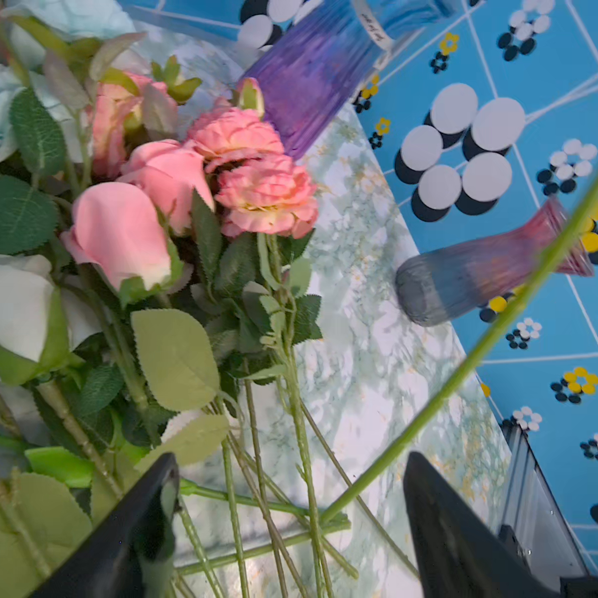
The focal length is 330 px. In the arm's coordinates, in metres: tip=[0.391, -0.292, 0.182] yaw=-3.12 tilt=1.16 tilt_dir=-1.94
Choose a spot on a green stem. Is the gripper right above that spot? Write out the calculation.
Green stem: pixel (333, 528)
Going straight down, the gripper lands at: (105, 485)
Error right in the image ≈ 0.195 m
Error up in the image ≈ -0.029 m
Image right, in the arm's axes = (cos(yaw), sin(yaw)) = (cos(-3.12), sin(-3.12)) = (-1.000, -0.022)
Image up, in the arm's axes = (-sin(yaw), cos(yaw)) = (0.022, -1.000)
Move = error right · image right + error up · image up = 0.195 · (-1.000, -0.022) + (-0.029) · (0.022, -1.000) = (-0.196, 0.025) m
Target = tip + move = (0.391, -0.292) + (-0.196, 0.025) = (0.195, -0.267) m
Length of the move = √((-0.196)² + 0.025²) = 0.198 m
Lined up (within 0.02 m)? 0.198 ≥ 0.02, so no
